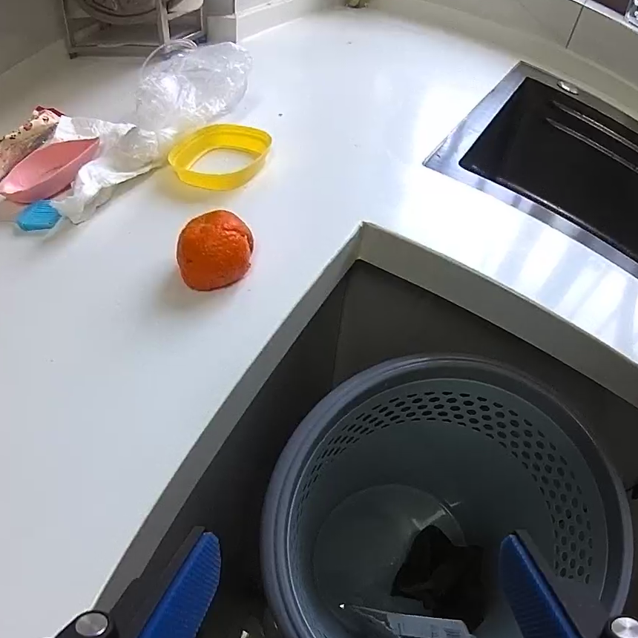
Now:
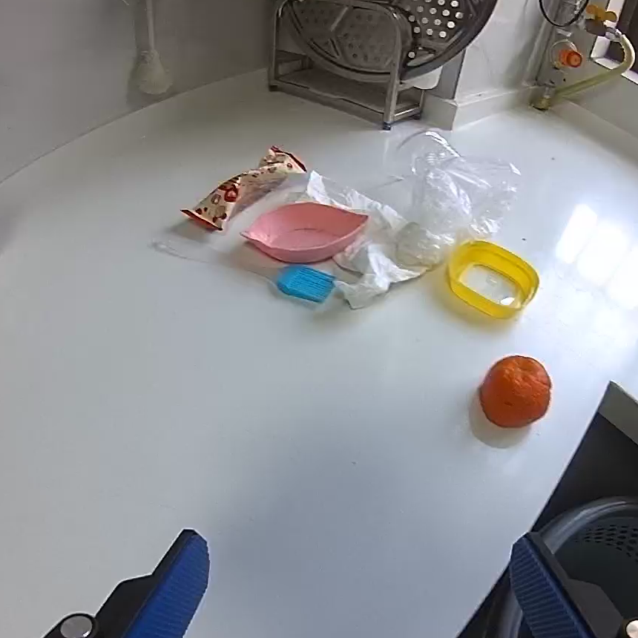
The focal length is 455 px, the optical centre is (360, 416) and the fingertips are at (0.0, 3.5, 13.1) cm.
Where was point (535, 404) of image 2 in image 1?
[219, 254]
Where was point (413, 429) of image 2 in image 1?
[110, 315]
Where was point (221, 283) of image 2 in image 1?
out of view
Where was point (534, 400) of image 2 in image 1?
[217, 250]
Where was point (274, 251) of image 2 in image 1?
[15, 196]
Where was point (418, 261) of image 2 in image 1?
[140, 161]
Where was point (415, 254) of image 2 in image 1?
[133, 156]
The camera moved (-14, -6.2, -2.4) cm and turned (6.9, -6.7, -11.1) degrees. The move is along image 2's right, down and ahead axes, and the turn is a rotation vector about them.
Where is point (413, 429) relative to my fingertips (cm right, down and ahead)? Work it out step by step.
Same point in image 1: (110, 315)
Lens distortion: too large to triangulate
Estimated depth ≈ 27.9 cm
Right of the camera = (x − centre x) × depth / focal length = (413 − 360) × 27.9 / 455 = 3.2 cm
Down from the camera = (y − centre y) × depth / focal length = (429 − 416) × 27.9 / 455 = 0.8 cm
From the fingertips = (right, down, depth) − fingertips = (3.2, 0.8, 27.9) − (0.0, 3.5, 13.1) = (3.2, -2.7, 14.8) cm
If I closed now, would that point be between the fingertips? no
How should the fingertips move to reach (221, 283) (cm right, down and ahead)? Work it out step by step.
Same point in image 1: out of view, so can't triangulate
Estimated depth ≈ 32.5 cm
Right of the camera ≈ -10.6 cm
Down from the camera ≈ -10.2 cm
From the fingertips = (right, down, depth) − fingertips = (-10.6, -10.2, 32.5) − (0.0, 3.5, 13.1) = (-10.6, -13.7, 19.4) cm
If I closed now, would that point be between the fingertips? no
